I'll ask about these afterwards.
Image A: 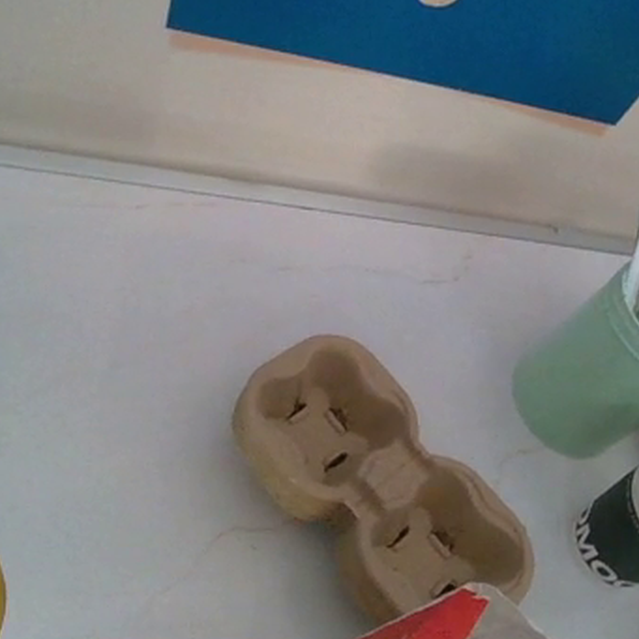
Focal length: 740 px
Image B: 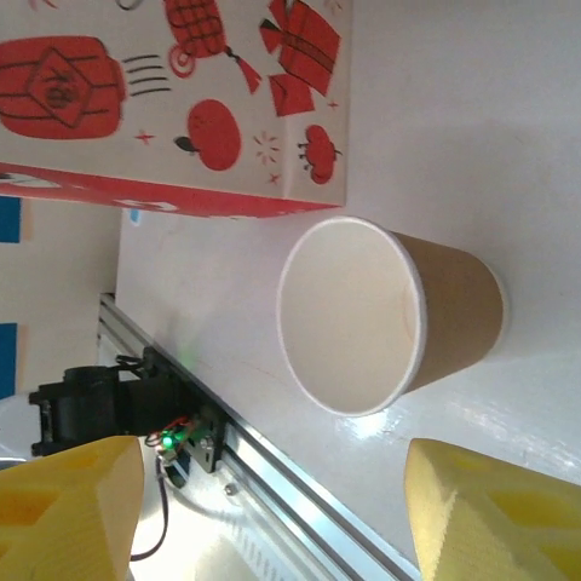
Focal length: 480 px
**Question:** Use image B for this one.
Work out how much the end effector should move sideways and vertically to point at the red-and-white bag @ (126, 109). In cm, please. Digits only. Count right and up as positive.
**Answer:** -7.3, +4.7

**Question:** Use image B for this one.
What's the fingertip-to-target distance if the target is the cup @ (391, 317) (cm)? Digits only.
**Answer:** 21.5

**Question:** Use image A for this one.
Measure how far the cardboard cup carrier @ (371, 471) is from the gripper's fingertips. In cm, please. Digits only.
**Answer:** 37.4

